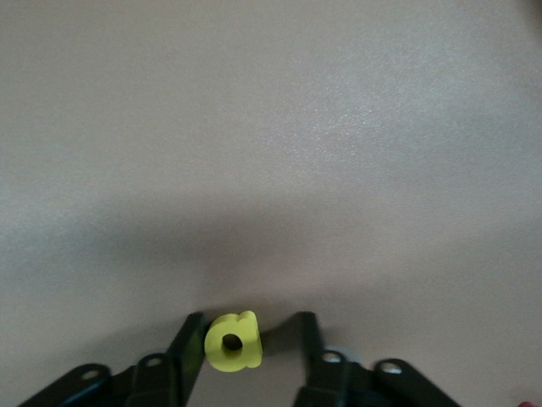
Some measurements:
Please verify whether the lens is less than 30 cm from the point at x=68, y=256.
yes
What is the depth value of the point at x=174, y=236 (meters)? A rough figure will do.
0.15 m
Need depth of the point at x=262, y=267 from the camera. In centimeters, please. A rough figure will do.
15 cm
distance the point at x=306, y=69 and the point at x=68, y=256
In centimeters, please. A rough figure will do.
14 cm
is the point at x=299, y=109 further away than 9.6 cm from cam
yes
